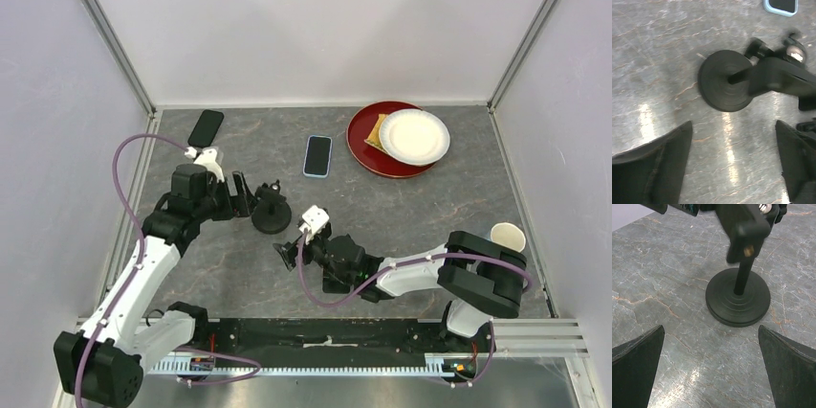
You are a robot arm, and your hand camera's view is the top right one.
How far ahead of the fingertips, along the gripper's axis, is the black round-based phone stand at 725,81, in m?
0.132 meters.

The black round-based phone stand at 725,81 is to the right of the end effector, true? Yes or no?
No.

